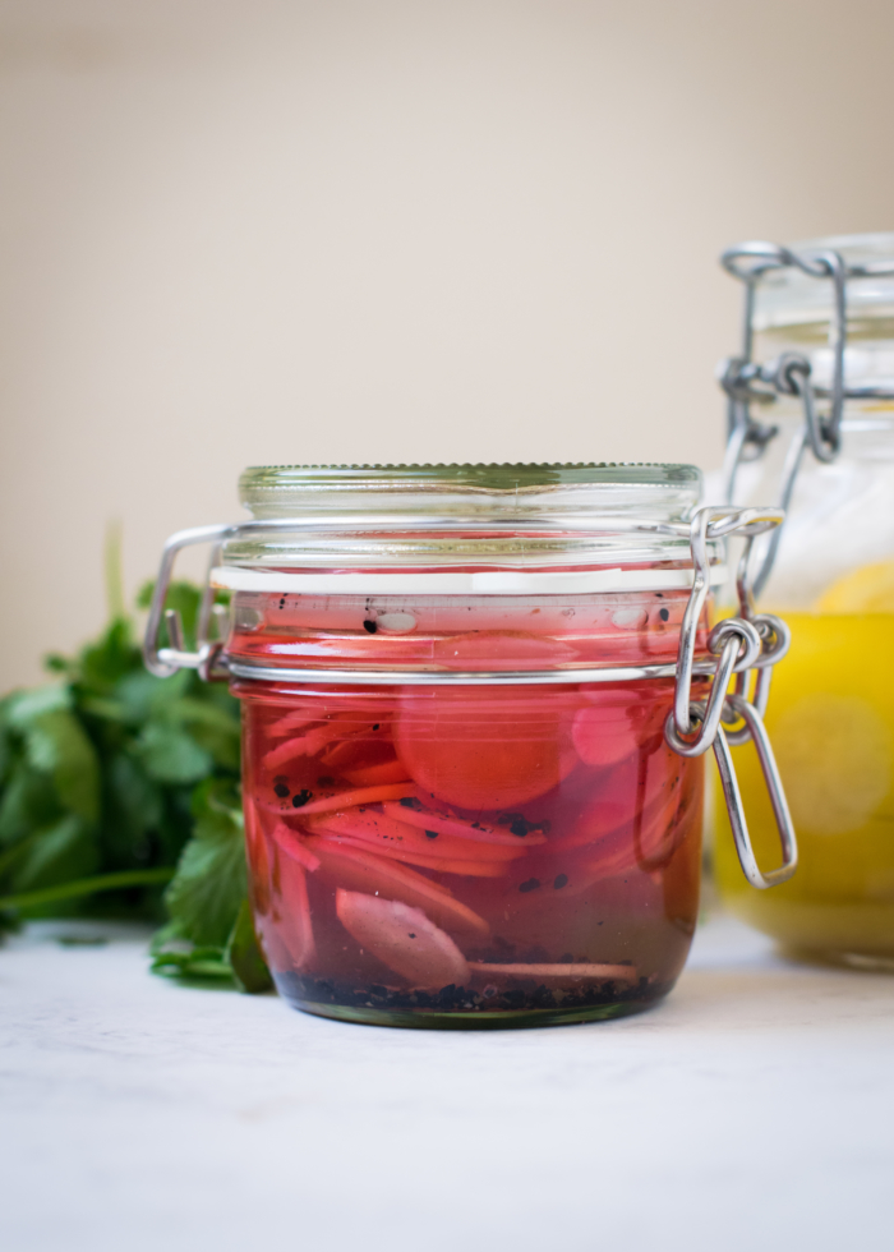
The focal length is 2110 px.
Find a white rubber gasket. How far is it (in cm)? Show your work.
Location: (456, 580)
Endpoints: (211, 584), (724, 580)
Span in the image = √((724 − 211)² + (584 − 580)²) = 513 px
Real span ≈ 10.1 cm
Distance = focal length × real span ÷ span in the image = 2110 × 10.1 ÷ 513 = 41.5 cm
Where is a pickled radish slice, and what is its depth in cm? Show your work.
Location: (406, 837)
Endpoints: (309, 819), (524, 855)
Span in the image = √((524 − 309)² + (855 − 819)²) = 218 px
Real span ≈ 4.2 cm
Distance = focal length × real span ÷ span in the image = 2110 × 4.2 ÷ 218 = 40.7 cm
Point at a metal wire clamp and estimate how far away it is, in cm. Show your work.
Location: (685, 719)
Endpoints: (153, 602), (766, 684)
Span in the image = √((766 − 153)² + (684 − 602)²) = 618 px
Real span ≈ 12.6 cm
Distance = focal length × real span ÷ span in the image = 2110 × 12.6 ÷ 618 = 43.0 cm
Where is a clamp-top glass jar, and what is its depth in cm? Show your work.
Location: (473, 731)
Endpoints: (457, 465), (493, 1022)
Span in the image = √((493 − 457)² + (1022 − 465)²) = 558 px
Real span ≈ 11.0 cm
Distance = focal length × real span ÷ span in the image = 2110 × 11.0 ÷ 558 = 41.6 cm
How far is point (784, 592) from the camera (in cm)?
48.6
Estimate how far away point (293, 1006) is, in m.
0.444
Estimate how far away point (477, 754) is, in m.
0.408
